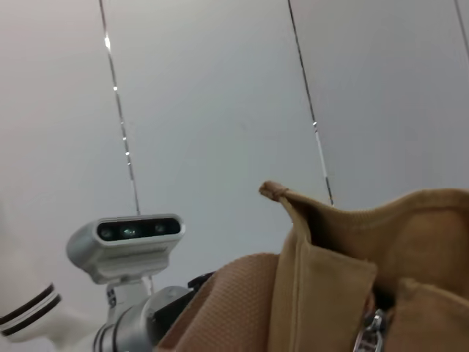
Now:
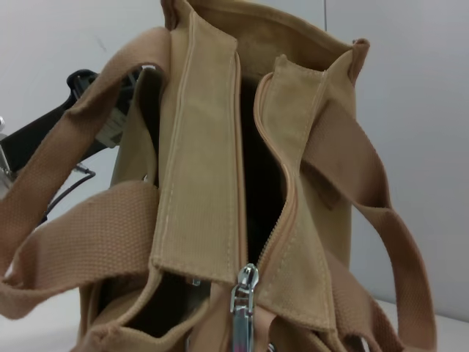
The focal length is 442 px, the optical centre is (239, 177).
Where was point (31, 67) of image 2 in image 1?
[191, 160]
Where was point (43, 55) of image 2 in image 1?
[200, 147]
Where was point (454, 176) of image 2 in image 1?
out of view
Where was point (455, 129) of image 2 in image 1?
out of view
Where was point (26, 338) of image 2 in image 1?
out of view
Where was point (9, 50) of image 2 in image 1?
[172, 149]
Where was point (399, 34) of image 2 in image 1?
out of view
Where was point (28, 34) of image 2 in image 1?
[185, 132]
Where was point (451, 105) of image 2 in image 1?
out of view
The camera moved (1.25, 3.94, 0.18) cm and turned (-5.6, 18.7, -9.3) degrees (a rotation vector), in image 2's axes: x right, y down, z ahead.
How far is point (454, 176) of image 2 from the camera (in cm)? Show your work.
Same point in image 1: out of view, so can't triangulate
Estimated depth: about 52.0 cm
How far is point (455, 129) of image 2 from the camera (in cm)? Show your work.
Same point in image 1: out of view, so can't triangulate
Estimated depth: about 51.1 cm
